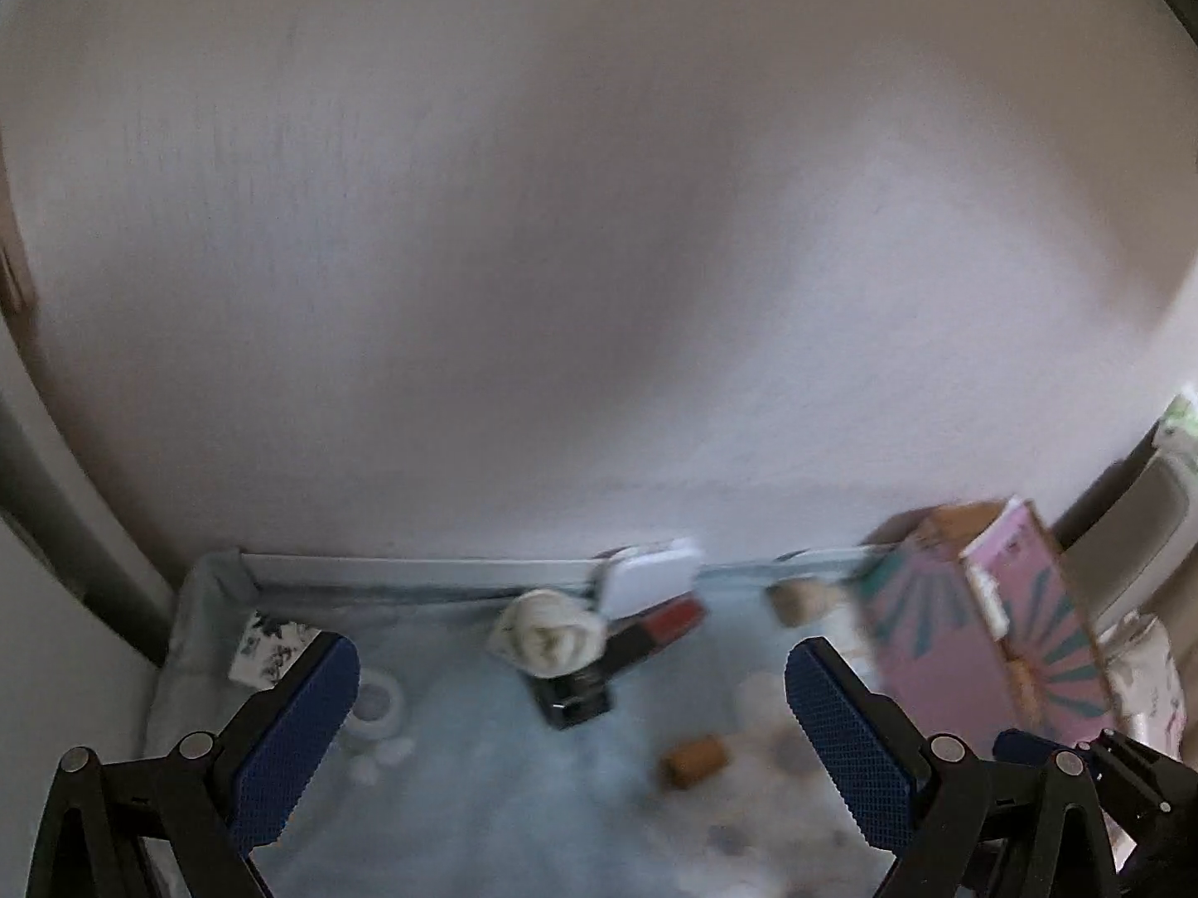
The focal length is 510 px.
**Question:** Is the patterned white packet seen at (268,642) the wrong answer to 'which is more to the left in this image, the patterned white packet seen at (268,642) or the beige spool?'
**Answer:** no

**Question:** To carry the beige spool over to the patterned white packet seen at (268,642), should the arm head toward the left side of the frame?
**Answer:** yes

**Question:** As a diptych made by cutting this image in two, which panel shows the part of the pink-sided cardboard box seen at (980,617), left or right?
**Answer:** right

